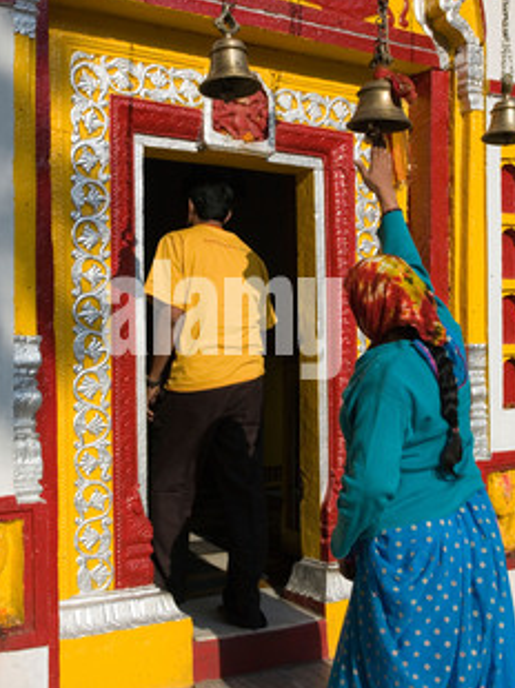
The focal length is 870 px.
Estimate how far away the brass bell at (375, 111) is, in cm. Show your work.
Edge pixels: (373, 78), (399, 133)
Actual span ~ 20.6 cm
Span in the image = sqrt((399 - 373)**2 + (133 - 78)**2) = 61 px
Depth = focal length * actual span / span in the image = 870 * 20.6 / 61 = 293.8 cm
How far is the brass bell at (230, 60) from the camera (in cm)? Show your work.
Edge pixels: (223, 9), (257, 93)
Actual span ~ 29.8 cm
Span in the image = sqrt((257 - 223)**2 + (93 - 9)**2) = 91 px
Depth = focal length * actual span / span in the image = 870 * 29.8 / 91 = 284.9 cm
